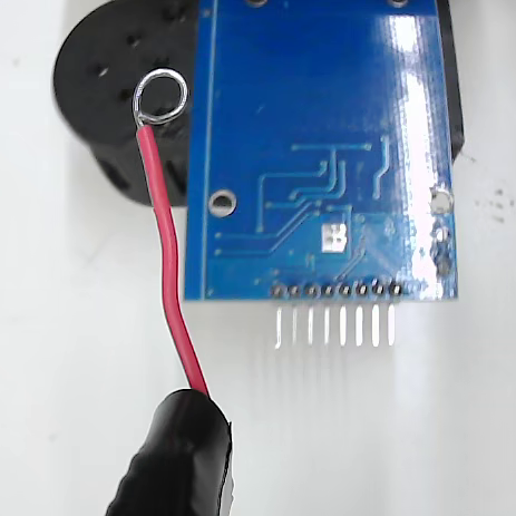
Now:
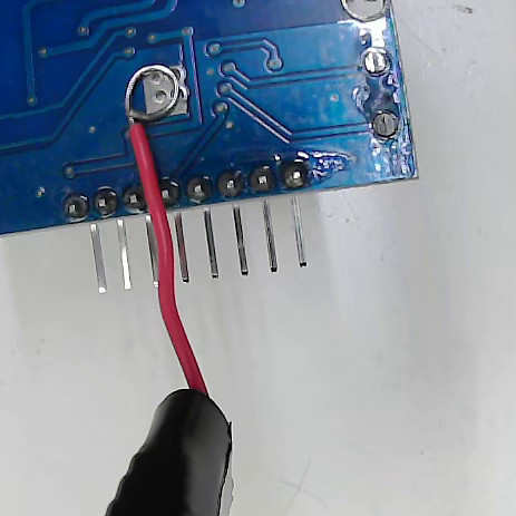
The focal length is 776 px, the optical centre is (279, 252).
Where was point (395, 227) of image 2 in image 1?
[439, 357]
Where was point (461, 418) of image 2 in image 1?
[471, 487]
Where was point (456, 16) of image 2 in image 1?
[492, 223]
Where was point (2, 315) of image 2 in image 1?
[168, 385]
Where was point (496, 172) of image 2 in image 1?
[508, 326]
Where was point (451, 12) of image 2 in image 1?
[490, 220]
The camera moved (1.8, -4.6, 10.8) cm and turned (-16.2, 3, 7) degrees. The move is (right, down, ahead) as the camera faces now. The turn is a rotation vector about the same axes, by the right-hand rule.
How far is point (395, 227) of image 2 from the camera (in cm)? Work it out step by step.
In image 1: (439, 357)
Lens distortion: too large to triangulate
Estimated depth ≈ 20.9 cm
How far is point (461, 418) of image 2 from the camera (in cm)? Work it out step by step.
In image 1: (471, 487)
Lens distortion: too large to triangulate
Estimated depth ≈ 21.2 cm
